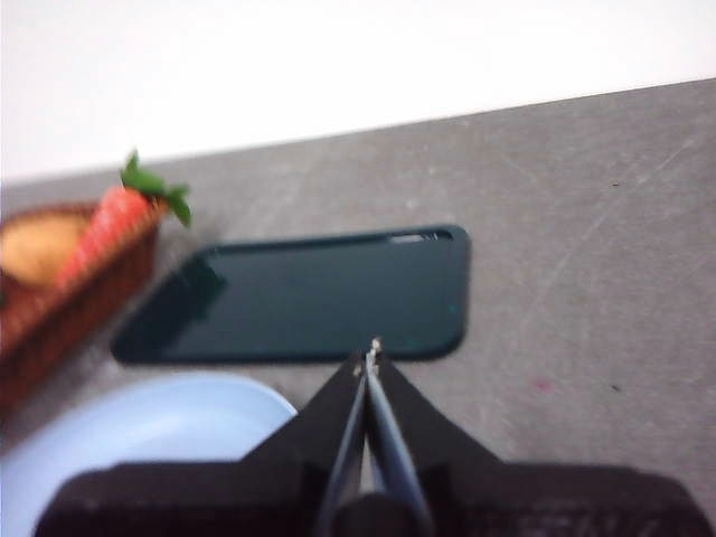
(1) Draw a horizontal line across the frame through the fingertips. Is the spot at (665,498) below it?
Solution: yes
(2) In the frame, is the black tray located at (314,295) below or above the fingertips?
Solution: above
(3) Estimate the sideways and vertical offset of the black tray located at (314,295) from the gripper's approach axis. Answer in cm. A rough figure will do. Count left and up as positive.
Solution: 4, -9
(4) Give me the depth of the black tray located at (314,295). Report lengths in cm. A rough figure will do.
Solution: 39
